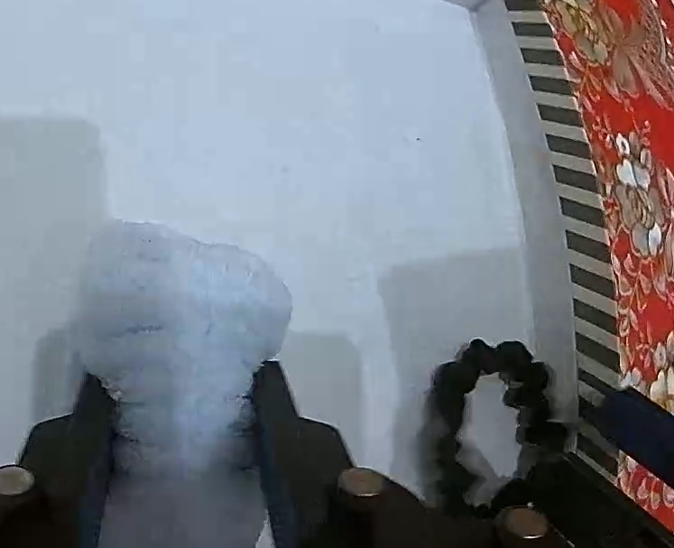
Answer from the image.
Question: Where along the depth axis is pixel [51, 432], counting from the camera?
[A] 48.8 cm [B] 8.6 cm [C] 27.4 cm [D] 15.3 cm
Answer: B

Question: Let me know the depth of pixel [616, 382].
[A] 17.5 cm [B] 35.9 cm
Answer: A

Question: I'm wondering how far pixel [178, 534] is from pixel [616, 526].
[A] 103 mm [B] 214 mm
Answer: A

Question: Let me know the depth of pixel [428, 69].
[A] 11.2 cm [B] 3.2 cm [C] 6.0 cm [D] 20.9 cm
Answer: D

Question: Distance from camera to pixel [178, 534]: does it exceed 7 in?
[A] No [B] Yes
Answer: A

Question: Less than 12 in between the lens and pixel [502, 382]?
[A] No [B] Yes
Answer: B

